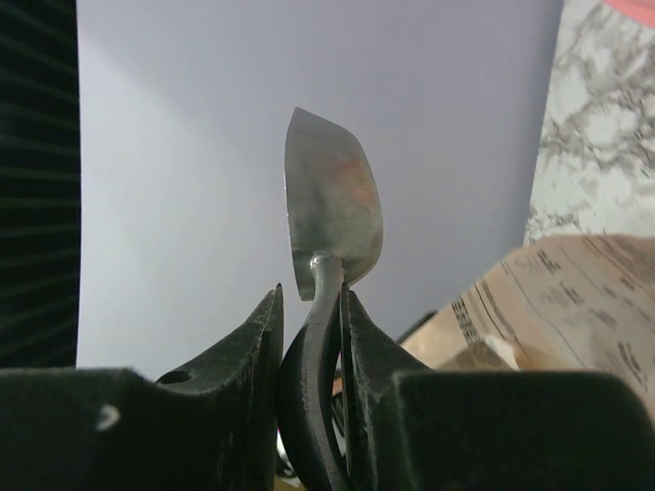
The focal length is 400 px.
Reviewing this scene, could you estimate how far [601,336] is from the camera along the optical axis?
0.280 meters

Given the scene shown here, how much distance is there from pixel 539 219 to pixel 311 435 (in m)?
0.694

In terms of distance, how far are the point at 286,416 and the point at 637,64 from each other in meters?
0.572

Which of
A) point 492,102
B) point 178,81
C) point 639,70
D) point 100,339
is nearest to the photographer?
point 639,70

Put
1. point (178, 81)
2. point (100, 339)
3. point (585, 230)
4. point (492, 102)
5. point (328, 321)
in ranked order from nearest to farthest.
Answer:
point (328, 321), point (585, 230), point (492, 102), point (178, 81), point (100, 339)

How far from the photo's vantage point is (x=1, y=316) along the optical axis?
1.044m

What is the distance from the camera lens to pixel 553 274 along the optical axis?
341 mm

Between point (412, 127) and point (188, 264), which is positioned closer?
point (412, 127)

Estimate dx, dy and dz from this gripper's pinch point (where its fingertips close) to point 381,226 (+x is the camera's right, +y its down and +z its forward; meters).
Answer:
(0.028, -0.029, 0.028)

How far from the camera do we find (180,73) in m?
0.791

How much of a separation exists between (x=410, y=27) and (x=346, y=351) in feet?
2.580

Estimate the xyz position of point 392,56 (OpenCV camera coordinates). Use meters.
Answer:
(0.118, -0.362, 0.757)

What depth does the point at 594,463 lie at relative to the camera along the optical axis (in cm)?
3.0

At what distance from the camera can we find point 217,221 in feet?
2.707

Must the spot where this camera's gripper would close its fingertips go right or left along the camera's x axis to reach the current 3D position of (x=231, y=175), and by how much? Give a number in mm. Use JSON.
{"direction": "left", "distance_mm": 192}

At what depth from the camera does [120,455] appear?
0.126 ft

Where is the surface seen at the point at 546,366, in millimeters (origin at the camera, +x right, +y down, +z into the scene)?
(147, 81, 272)

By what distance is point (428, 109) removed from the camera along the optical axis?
0.762 m

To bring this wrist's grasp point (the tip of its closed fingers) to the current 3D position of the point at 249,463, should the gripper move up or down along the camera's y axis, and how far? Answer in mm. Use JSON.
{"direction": "down", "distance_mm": 24}

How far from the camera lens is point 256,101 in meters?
0.785

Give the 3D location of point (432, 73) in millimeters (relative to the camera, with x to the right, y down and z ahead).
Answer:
(193, -329, 752)

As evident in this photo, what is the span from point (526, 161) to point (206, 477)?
815 millimetres

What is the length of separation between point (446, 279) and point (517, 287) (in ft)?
1.520

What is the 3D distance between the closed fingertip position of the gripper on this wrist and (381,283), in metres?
0.679

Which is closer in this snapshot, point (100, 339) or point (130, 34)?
point (130, 34)

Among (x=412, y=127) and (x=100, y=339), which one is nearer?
(x=412, y=127)

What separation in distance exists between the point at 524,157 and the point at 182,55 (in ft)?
2.261
